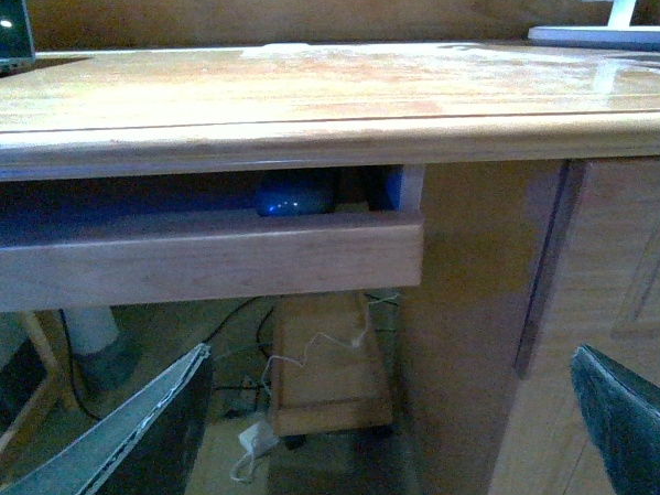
[request] Lateral shift needed to align the end effector with the mouse at x=295, y=194 (centimetres)? No need to be exact. Answer in JSON. Use signs: + is right.
[reply] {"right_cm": -5}
[request] Check whether the pull-out tray at x=209, y=258 sits less than 46 cm away from the jaw tips. Answer in JSON.
[reply] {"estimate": true}
[request] Tell me the along-axis distance from the gripper's tips to the mouse at x=295, y=194. Give it in centimetres. No need to be exact. Answer in JSON.
[reply] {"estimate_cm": 19}
